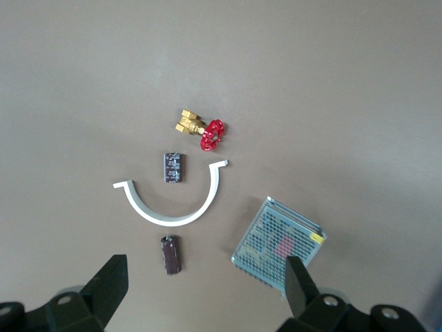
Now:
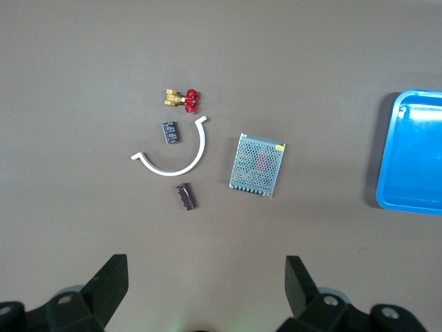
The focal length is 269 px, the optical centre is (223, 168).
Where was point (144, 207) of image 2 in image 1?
[116, 248]
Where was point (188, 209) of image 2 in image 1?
[168, 272]
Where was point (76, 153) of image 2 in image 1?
[49, 155]
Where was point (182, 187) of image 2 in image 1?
[170, 241]
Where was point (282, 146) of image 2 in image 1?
[320, 237]
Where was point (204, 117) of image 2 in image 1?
[224, 163]
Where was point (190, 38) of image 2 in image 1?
[236, 47]
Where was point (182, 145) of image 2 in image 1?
[185, 187]
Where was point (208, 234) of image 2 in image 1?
[186, 307]
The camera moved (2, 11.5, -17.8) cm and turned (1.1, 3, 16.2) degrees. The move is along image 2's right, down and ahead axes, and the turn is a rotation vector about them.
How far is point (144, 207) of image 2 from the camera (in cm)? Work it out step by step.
Match in image 1: (116, 248)
Lens distortion: small
Corrected for the turn = (116, 248) rotated by (-1.1, -3, -16.2) degrees = (127, 285)
Parallax in y = 285 - 207 = 78 px
Pixels from centre = 285 - 168 = 117 px
Depth = (focal length * move down - pixels from centre * move ahead) / parallax = (269 * 11.5 - 117 * (-17.8)) / 78 = (3093.5 - (-2082.6)) / 78 = 5176.1 / 78 = 66.4 cm
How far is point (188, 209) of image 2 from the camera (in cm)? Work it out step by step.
Match in image 1: (168, 272)
Lens distortion: small
Corrected for the turn = (168, 272) rotated by (-1.1, -3, -16.2) degrees = (186, 292)
Parallax in y = 292 - 209 = 83 px
Pixels from centre = 292 - 168 = 124 px
Depth = (focal length * move down - pixels from centre * move ahead) / parallax = (269 * 11.5 - 124 * (-17.8)) / 83 = (3093.5 - (-2207.2)) / 83 = 5300.7 / 83 = 63.9 cm
